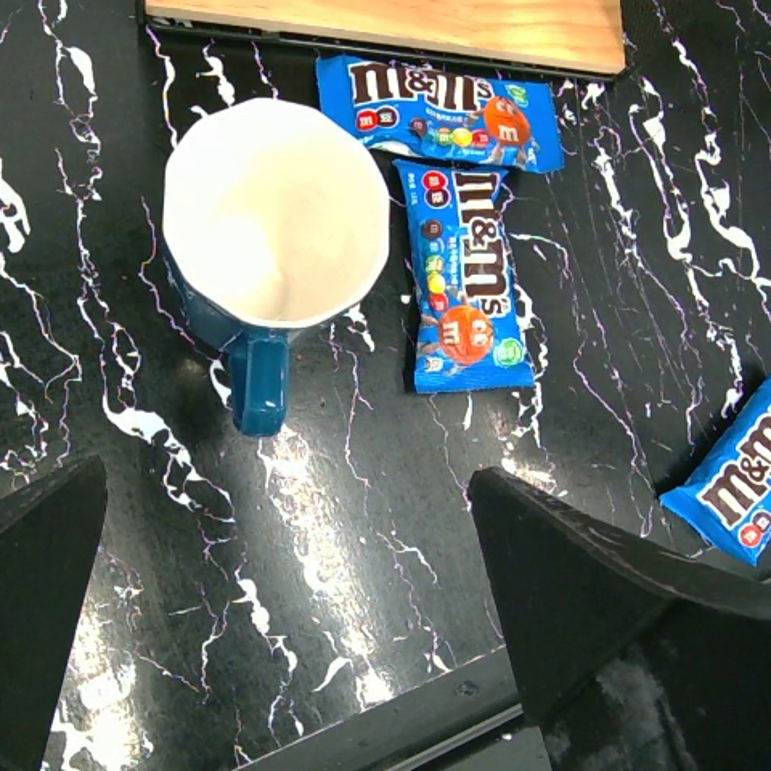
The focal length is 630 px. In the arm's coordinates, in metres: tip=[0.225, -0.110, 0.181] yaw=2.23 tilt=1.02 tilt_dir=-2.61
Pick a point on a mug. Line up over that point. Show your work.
Mug: pixel (275, 199)
Going straight down, the gripper lands at: (225, 476)
Error right in the picture ≈ 0.009 m
Error up in the picture ≈ 0.106 m
Picture right, in the arm's axes = (cos(yaw), sin(yaw)) = (cos(2.23), sin(2.23)) = (-0.612, 0.790)
Picture up, in the arm's axes = (-sin(yaw), cos(yaw)) = (-0.790, -0.612)
Move = error right × picture right + error up × picture up = 0.009 × (-0.612, 0.790) + 0.106 × (-0.790, -0.612) = (-0.089, -0.058) m
New position = tip + move = (0.225, -0.110) + (-0.089, -0.058) = (0.136, -0.168) m
Distance to move = √((-0.089)² + (-0.058)²) = 0.106 m
Already lined up (within 0.02 m)? 0.106 ≥ 0.02, so no
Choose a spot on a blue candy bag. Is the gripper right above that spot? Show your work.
Blue candy bag: pixel (412, 111)
Going straight down, the gripper lands at: (225, 476)
Error right in the picture ≈ 0.091 m
Error up in the picture ≈ 0.195 m
Picture right, in the arm's axes = (cos(yaw), sin(yaw)) = (cos(2.23), sin(2.23)) = (-0.612, 0.790)
Picture up, in the arm's axes = (-sin(yaw), cos(yaw)) = (-0.790, -0.612)
Move = error right × picture right + error up × picture up = 0.091 × (-0.612, 0.790) + 0.195 × (-0.790, -0.612) = (-0.210, -0.047) m
New position = tip + move = (0.225, -0.110) + (-0.210, -0.047) = (0.015, -0.157) m
Distance to move = √((-0.210)² + (-0.047)²) = 0.215 m
Lined up (within 0.02 m)? 0.215 ≥ 0.02, so no
